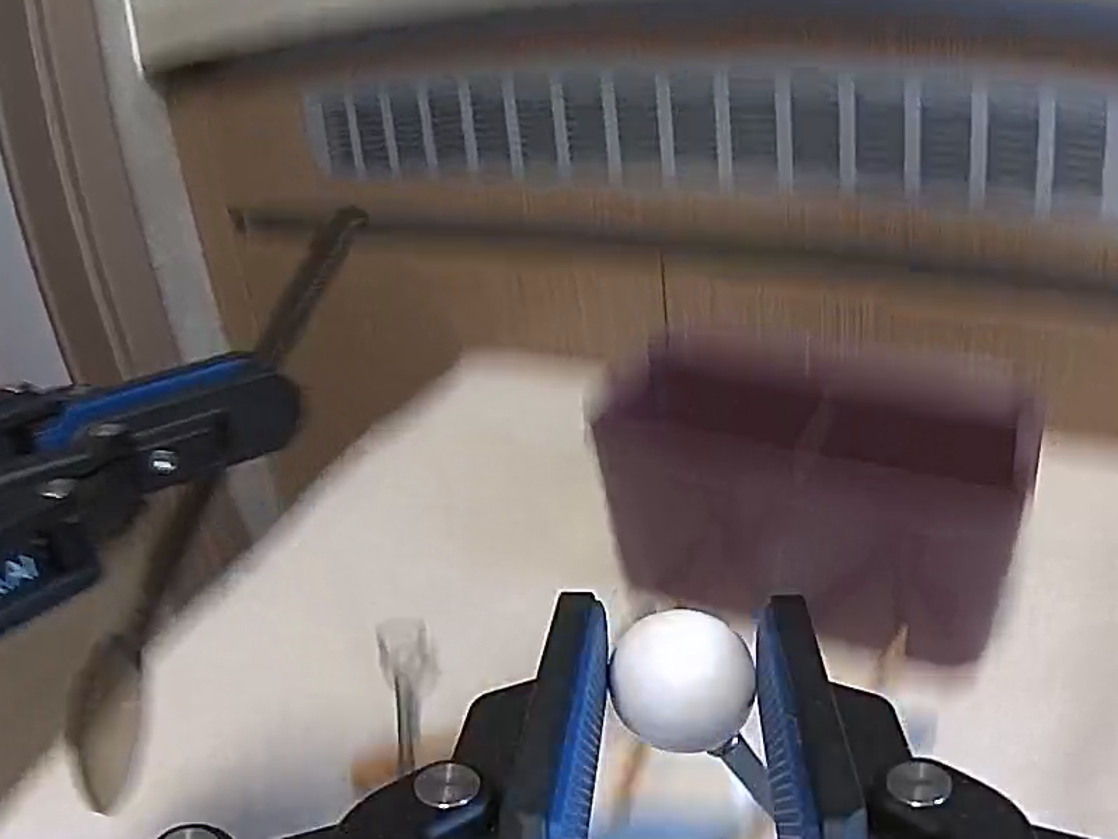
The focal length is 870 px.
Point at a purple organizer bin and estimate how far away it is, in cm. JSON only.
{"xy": [906, 502], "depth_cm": 31.2}
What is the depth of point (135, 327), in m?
0.693
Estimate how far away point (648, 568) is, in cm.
40.2
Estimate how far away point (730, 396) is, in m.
0.416
